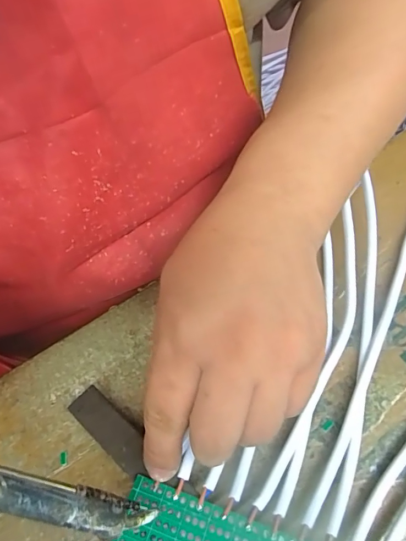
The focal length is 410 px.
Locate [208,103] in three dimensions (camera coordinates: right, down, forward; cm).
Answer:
(0.3, -9.0, 23.6)

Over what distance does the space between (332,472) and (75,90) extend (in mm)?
222

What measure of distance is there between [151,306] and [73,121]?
0.128 meters

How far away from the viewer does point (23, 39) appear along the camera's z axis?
172mm

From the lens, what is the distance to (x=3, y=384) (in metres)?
0.248

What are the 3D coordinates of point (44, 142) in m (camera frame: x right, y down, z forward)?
(-0.072, -0.057, 0.190)

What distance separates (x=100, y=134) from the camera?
0.194 metres

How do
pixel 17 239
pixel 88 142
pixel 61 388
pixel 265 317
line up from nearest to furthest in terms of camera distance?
pixel 265 317
pixel 88 142
pixel 17 239
pixel 61 388

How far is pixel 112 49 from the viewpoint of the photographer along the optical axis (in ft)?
0.591

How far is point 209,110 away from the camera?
0.239 metres

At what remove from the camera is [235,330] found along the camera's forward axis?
0.160 meters

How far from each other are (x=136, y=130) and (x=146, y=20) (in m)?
0.045

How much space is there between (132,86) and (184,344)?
12.1 cm

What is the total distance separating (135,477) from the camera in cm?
20.3

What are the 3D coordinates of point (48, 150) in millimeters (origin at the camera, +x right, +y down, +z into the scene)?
(-71, -53, 192)

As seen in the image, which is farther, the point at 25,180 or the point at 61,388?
the point at 61,388

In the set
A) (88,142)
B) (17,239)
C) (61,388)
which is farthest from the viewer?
(61,388)

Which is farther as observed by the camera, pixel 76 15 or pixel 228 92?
pixel 228 92

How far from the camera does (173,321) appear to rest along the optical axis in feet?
0.547

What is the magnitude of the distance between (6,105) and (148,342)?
14.9 centimetres

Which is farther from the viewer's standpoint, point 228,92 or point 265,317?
point 228,92

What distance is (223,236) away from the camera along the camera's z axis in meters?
0.192

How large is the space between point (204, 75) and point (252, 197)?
0.072m
